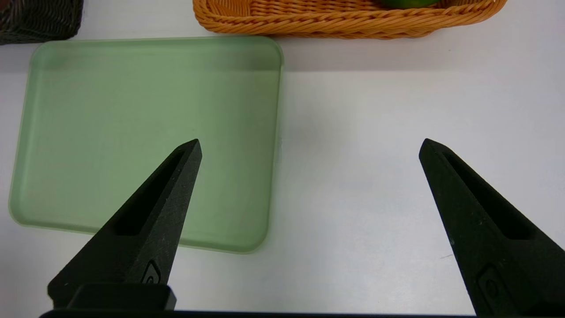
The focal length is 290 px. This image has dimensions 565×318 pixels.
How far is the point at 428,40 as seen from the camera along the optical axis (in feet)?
1.11

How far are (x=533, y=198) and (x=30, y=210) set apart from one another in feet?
2.08

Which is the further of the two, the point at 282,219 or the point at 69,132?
the point at 69,132

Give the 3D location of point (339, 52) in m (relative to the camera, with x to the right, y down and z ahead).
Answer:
(0.068, -0.135, 0.355)

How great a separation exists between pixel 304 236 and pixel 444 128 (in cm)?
20.1

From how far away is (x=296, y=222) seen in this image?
0.34m

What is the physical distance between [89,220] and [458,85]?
49.7 cm

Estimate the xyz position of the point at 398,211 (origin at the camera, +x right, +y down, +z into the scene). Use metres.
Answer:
(0.128, 0.057, 0.320)

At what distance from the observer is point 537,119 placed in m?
0.31

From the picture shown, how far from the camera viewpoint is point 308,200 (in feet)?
1.11

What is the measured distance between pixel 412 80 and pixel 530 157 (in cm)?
14.9

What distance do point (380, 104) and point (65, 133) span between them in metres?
0.44

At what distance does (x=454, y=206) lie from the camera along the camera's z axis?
0.09 meters

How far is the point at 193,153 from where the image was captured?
4.32 inches

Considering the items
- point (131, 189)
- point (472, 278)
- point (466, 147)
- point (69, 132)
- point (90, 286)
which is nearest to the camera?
point (90, 286)

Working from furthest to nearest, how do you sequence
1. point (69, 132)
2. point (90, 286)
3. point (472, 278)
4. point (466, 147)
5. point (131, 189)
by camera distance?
point (69, 132)
point (131, 189)
point (466, 147)
point (472, 278)
point (90, 286)

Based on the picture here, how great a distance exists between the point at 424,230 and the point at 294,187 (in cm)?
15.2

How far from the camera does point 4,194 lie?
419 mm

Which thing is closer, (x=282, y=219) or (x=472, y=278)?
(x=472, y=278)

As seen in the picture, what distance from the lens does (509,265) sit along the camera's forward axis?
67mm

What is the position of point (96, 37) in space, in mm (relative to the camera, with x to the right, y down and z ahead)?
(-280, -183, 421)

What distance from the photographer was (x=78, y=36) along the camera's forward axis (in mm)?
428

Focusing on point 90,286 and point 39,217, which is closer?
point 90,286
